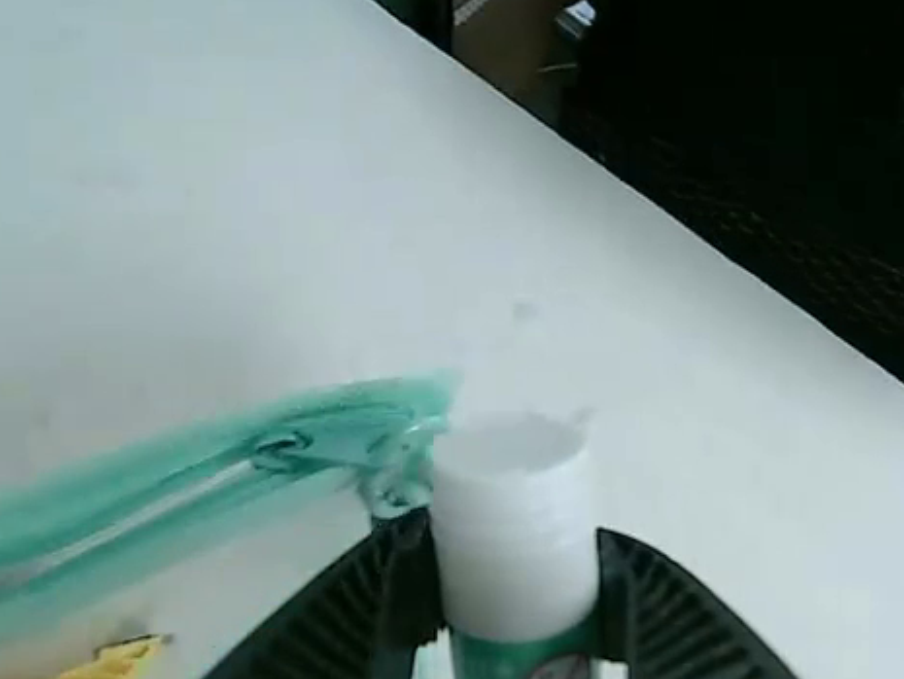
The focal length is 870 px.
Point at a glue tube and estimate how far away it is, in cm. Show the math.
Pixel: (512, 487)
Endpoints: (451, 648), (594, 637)
Span in pixels = sqrt((594 - 451)^2 + (648 - 637)^2) = 143 px
Real span: about 2.1 cm
Distance from the camera = focal length * real span / span in pixels = 870 * 2.1 / 143 = 12.8 cm
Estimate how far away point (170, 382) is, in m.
0.403
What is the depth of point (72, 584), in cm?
35.5
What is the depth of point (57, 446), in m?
0.377
